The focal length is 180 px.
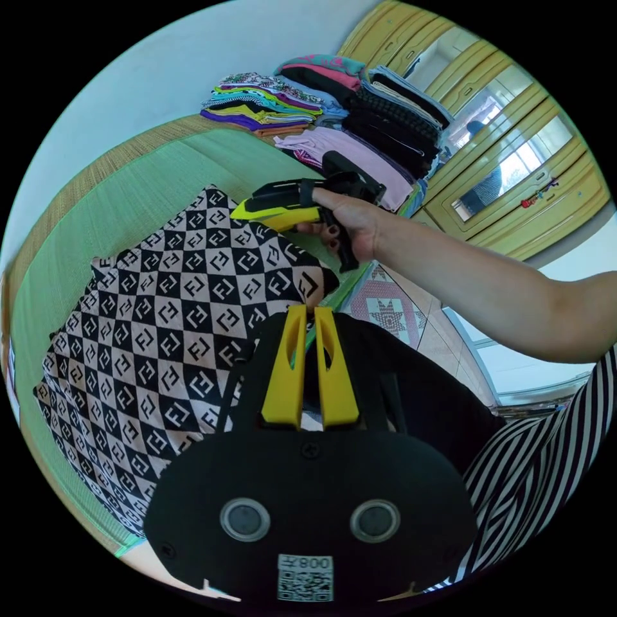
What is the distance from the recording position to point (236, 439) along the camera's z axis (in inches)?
1.89

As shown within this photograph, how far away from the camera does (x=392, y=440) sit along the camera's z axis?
47 mm

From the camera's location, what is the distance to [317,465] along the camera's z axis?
4.2cm

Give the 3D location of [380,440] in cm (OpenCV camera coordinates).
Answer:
(2.2, 4.2, 4.7)

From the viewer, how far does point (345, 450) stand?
0.151 ft

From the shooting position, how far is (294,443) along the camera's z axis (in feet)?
0.159

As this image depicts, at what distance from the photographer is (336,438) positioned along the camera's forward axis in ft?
0.163

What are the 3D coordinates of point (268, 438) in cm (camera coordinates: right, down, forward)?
(-1.4, 4.1, 4.9)

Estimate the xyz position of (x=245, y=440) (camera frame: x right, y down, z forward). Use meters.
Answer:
(-0.022, 0.042, 0.048)

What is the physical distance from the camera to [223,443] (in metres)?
0.046

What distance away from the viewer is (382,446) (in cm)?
4.6

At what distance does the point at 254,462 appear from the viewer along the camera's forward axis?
42 millimetres
